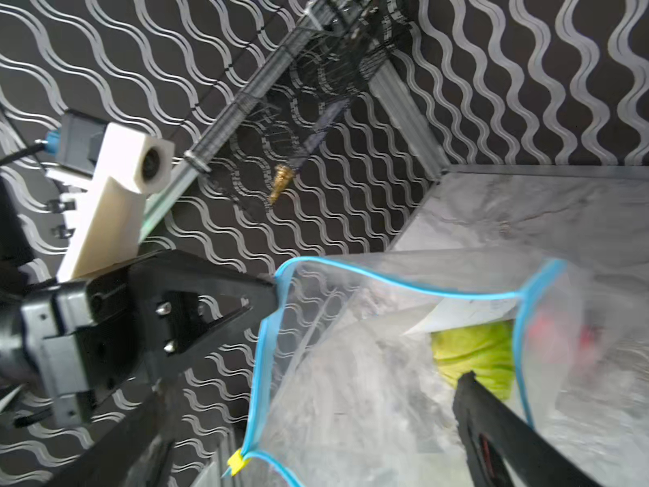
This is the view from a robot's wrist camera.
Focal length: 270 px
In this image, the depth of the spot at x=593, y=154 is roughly 40.7 cm.
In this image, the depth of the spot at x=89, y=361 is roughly 12.8 cm.
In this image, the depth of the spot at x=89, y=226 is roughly 14.1 cm.
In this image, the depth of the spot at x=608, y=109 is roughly 35.4 cm.
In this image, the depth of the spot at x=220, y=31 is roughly 42.4 cm.
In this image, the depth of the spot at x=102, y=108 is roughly 38.1 cm.
